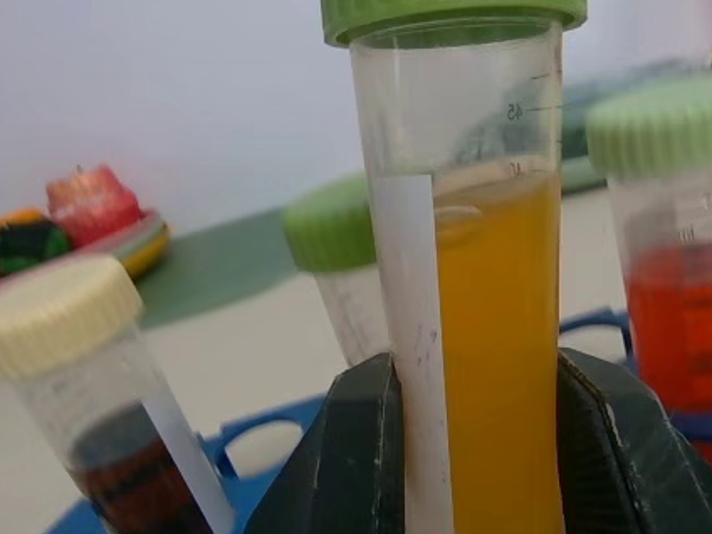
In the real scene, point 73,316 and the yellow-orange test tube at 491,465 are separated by 4 inches, point to point.
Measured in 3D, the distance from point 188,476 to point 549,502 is 4 inches.
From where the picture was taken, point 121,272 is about 6 inches away.
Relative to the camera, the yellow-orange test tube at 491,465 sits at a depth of 3 inches.
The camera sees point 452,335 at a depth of 3 inches.
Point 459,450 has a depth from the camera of 3 inches.
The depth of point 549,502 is 4 inches.
